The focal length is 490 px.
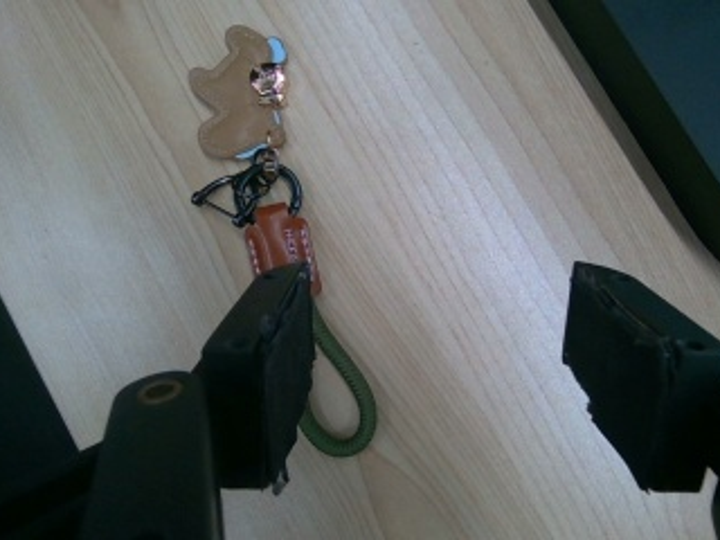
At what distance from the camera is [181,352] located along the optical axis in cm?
20.7

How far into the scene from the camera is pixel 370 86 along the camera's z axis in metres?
0.209

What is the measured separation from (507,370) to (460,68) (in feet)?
0.425

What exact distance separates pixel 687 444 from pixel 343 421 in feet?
0.485

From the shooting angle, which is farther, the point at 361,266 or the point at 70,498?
the point at 361,266

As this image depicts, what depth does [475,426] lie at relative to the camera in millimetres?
196

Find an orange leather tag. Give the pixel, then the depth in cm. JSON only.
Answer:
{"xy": [284, 244], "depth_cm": 19.6}

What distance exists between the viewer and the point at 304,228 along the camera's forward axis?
0.200 m

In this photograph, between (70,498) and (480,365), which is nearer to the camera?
(70,498)

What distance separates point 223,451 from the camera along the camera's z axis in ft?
0.241

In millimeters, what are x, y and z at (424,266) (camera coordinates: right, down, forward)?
(27, -1, 202)

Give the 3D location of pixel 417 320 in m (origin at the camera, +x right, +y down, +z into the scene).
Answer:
(0.024, 0.021, 0.201)

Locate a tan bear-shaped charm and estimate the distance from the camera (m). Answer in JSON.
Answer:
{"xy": [235, 95], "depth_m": 0.210}

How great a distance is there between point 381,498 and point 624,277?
5.79 inches

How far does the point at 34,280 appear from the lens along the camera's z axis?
214 mm

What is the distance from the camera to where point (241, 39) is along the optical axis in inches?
8.40

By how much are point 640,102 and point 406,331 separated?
13.2 cm

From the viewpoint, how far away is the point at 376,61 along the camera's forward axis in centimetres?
21.0
